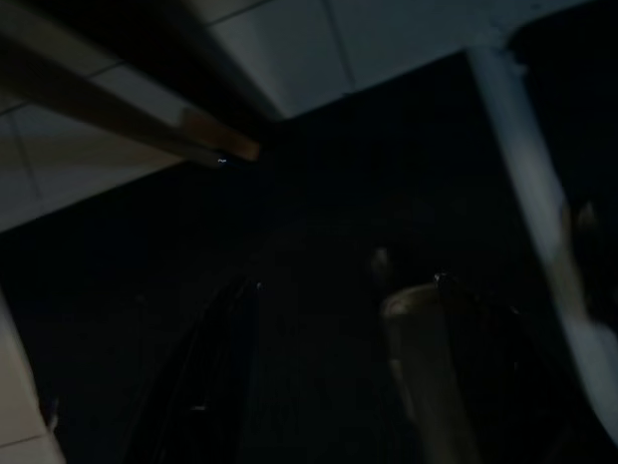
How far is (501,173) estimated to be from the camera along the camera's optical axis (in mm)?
579

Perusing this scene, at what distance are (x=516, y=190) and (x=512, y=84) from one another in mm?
150

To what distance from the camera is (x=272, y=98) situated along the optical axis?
616 millimetres

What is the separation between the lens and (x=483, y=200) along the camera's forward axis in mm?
583

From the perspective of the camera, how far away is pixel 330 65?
0.60 meters

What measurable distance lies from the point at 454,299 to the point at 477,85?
0.56m

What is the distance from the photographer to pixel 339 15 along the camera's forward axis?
1.965 feet

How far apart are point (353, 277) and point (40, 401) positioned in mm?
601

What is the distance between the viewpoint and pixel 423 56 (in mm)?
583

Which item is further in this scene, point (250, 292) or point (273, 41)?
point (273, 41)

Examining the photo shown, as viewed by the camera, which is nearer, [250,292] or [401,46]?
[250,292]

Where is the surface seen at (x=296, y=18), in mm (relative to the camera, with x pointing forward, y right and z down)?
(605, -18, -322)

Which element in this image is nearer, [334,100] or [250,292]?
[250,292]

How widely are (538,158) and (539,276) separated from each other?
0.557 feet

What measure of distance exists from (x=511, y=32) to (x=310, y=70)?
290mm

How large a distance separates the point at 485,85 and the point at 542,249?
0.820ft

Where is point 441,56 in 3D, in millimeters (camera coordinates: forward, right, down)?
(580, 193, -255)

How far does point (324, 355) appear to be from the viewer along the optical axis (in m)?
0.63

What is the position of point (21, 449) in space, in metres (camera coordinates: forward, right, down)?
(0.730, -0.519, 0.392)

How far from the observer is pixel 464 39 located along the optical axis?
0.57 meters

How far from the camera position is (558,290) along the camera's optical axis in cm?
57.3
